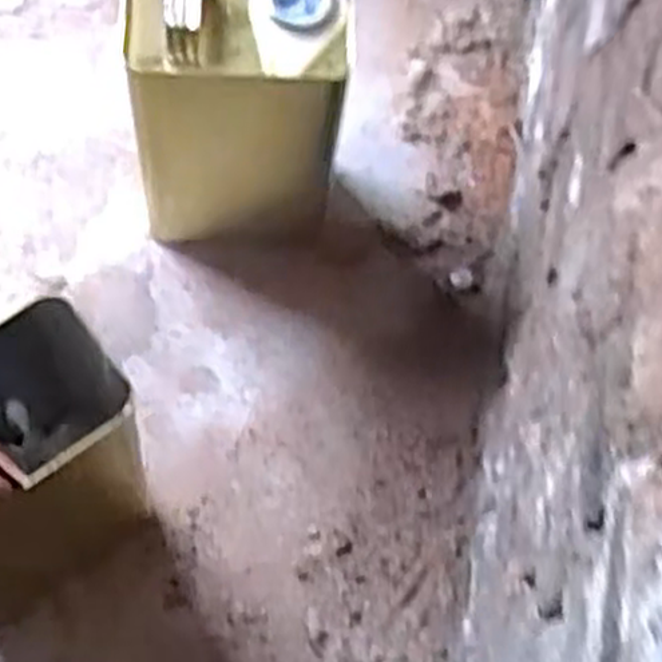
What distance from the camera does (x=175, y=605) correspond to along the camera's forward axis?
84.4 cm

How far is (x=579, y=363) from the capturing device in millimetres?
685

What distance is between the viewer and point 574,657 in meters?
0.57

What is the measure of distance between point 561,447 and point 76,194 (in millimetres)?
520

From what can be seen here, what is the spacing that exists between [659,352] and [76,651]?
51.1 centimetres

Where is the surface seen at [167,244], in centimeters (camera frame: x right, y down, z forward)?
(-14.9, -7.7, 97.0)

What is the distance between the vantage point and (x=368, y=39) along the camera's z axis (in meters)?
1.05

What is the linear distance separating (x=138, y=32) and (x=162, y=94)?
4.3cm

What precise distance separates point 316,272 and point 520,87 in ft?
0.89

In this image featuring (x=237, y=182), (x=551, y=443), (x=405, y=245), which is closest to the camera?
(x=551, y=443)

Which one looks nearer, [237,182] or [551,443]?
[551,443]

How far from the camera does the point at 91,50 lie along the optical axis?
1034mm

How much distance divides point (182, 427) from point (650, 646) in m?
0.53

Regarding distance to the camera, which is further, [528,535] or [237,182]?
[237,182]

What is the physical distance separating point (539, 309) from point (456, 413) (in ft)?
0.45

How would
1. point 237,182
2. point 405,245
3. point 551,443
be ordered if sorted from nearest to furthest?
point 551,443 < point 237,182 < point 405,245

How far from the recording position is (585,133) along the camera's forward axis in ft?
2.62

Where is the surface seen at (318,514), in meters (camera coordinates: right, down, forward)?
(-0.010, 0.156, 0.887)

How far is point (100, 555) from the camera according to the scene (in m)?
0.84

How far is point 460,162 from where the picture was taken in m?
1.03

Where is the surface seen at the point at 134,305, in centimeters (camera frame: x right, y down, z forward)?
(-17.9, -2.2, 96.3)

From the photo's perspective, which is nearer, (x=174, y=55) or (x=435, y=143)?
(x=174, y=55)

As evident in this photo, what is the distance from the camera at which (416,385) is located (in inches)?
36.92
